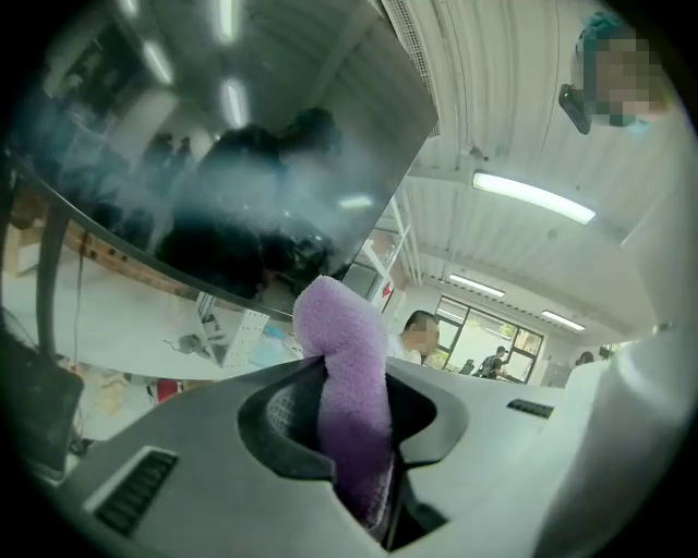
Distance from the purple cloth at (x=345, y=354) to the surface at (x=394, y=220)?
141.9 cm
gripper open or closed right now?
Closed on a soft item
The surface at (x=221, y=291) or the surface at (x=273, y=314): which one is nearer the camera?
the surface at (x=221, y=291)
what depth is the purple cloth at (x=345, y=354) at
7.8 cm
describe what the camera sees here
A fisheye view of a purple fuzzy cloth-like item at the black gripper jaws, with a large dark glossy panel at upper left and a bright room with people, ceiling lights and windows behind.
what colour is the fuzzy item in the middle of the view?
Purple
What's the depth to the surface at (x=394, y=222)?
136.7 cm
